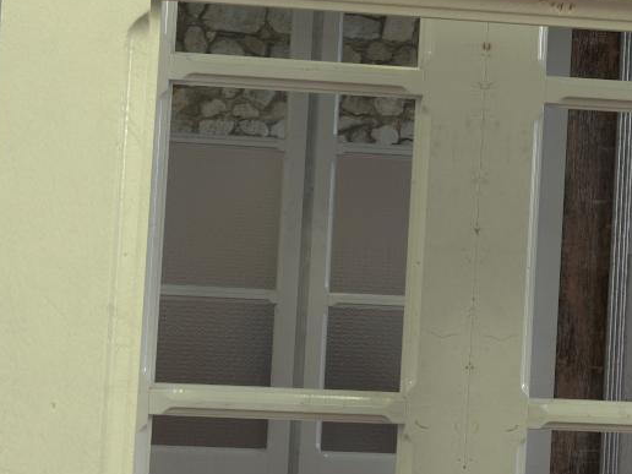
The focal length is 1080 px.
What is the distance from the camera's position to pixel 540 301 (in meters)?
3.07

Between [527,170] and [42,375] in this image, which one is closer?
[42,375]

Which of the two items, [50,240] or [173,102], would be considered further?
[173,102]

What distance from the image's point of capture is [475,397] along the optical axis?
1.48m

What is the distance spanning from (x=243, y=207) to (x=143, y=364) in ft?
5.04

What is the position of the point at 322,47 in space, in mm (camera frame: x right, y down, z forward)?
(19, -517, 2924)

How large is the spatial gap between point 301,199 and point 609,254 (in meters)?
0.88

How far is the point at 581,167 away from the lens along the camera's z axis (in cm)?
305

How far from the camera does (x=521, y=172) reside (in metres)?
1.46

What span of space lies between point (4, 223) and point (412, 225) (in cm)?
96

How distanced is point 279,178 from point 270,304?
0.34 m

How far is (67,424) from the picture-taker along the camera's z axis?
0.57m

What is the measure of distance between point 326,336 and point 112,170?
2.47 m

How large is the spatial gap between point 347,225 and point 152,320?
1585 millimetres

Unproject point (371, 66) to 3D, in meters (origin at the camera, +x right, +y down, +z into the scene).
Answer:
(0.08, -0.23, 1.45)

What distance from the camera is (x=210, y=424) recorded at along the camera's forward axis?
2.99 m

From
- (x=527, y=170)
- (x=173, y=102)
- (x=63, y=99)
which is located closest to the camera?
(x=63, y=99)

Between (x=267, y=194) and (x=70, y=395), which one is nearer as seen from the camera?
(x=70, y=395)

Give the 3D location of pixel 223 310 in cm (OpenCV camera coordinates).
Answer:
(-25, 20, 297)

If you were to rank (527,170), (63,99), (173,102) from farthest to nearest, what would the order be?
(173,102) → (527,170) → (63,99)

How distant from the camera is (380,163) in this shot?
117 inches

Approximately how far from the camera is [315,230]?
2.96 metres

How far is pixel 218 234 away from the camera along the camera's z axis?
9.68ft
